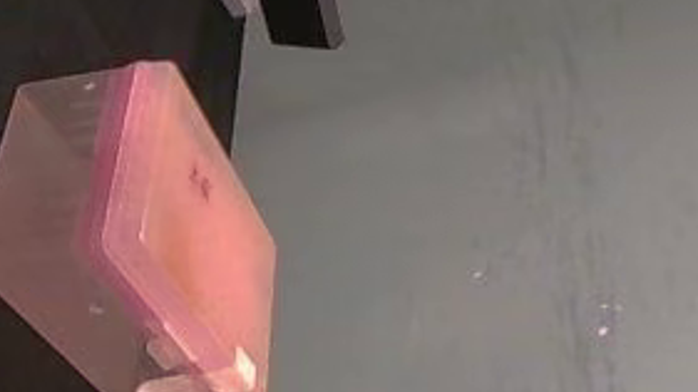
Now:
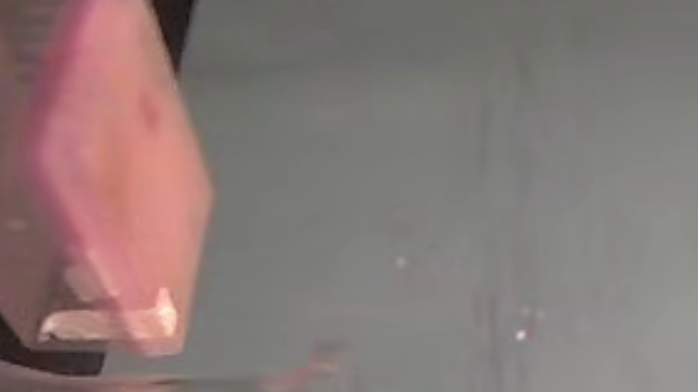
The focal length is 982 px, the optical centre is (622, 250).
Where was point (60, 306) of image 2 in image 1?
[148, 376]
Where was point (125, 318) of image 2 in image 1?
[208, 379]
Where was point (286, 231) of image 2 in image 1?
[365, 261]
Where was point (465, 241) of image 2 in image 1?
[537, 246]
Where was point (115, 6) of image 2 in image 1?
[151, 90]
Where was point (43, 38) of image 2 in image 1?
[92, 131]
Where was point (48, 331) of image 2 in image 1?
out of view
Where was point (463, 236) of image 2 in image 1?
[534, 242]
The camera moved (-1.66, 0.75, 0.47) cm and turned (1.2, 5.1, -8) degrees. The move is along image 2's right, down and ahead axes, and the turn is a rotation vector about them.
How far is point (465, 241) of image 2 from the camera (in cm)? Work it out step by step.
In image 1: (537, 246)
Lens distortion: small
Without the rotation = (537, 246) rotated by (-1.2, -5.1, 8) degrees = (448, 249)
Parallax in x = 448 − 465 = -17 px
Pixels from centre = 448 − 622 = -174 px
Depth = (focal length × move right − pixels from centre × move ahead) ÷ parallax = (982 × (-1.66) − (-174) × 0.47) ÷ (-17) = (-1630.12 − (-81.78)) ÷ (-17) = -1548.34 ÷ (-17) = 91.1 cm
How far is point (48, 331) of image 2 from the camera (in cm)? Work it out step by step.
In image 1: out of view, so can't triangulate
Depth by eye ≈ 35.4 cm
